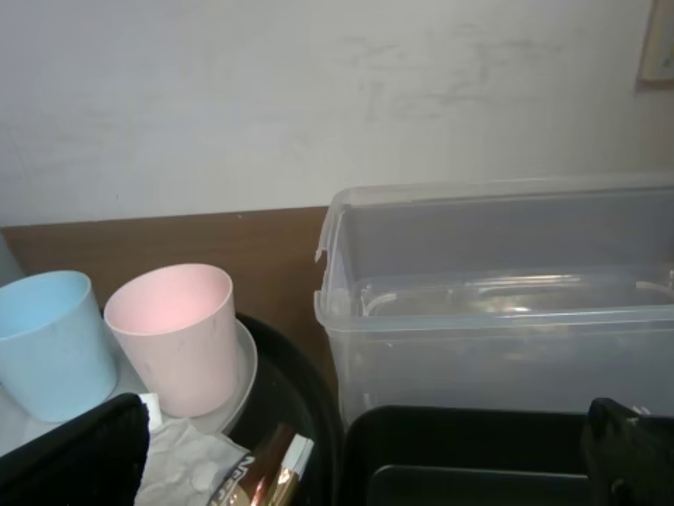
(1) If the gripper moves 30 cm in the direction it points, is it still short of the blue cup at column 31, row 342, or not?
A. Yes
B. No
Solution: B.
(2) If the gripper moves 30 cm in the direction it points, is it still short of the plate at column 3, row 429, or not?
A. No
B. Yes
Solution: A.
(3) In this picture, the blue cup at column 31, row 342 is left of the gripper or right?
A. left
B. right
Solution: A.
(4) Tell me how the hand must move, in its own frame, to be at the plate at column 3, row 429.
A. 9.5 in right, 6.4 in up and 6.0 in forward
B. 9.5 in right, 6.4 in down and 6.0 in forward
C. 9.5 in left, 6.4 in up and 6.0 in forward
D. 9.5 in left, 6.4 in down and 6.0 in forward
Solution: D.
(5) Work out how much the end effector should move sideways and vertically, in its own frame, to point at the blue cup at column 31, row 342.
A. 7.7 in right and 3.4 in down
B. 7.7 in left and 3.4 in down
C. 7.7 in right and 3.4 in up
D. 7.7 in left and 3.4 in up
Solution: B.
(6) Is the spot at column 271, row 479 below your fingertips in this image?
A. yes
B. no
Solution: A.
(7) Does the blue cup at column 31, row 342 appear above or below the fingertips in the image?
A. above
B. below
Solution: A.
